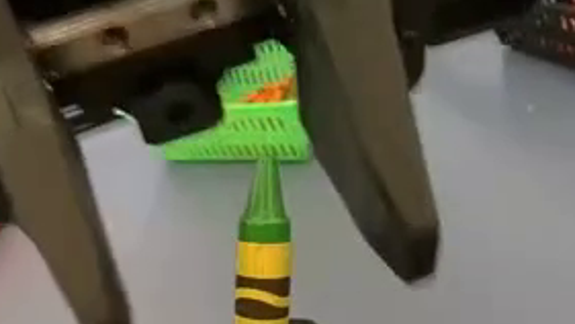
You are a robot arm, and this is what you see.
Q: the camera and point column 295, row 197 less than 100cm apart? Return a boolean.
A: true
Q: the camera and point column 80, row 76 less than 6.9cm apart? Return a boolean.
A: false
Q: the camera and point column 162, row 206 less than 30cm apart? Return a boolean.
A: false
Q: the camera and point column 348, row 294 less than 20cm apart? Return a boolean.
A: false
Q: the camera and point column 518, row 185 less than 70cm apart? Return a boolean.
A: true
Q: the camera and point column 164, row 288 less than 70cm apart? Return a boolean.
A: true
